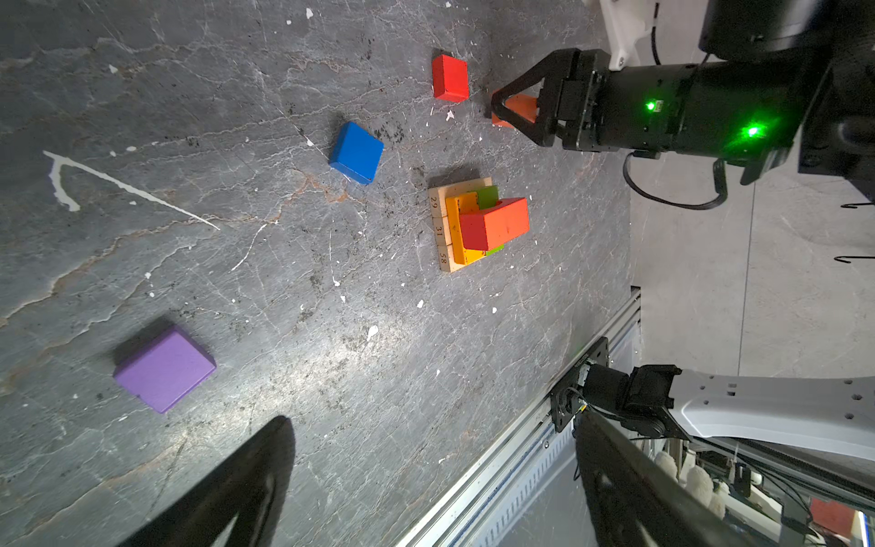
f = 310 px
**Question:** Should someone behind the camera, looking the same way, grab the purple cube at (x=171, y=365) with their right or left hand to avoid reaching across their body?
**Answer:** left

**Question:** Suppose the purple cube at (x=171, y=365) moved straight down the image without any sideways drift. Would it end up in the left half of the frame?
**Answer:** yes

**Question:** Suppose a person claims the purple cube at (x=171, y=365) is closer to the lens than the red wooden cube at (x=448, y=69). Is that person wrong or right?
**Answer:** right

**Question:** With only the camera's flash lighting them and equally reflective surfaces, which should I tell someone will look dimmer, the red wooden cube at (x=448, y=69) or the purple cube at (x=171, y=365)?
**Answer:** the red wooden cube

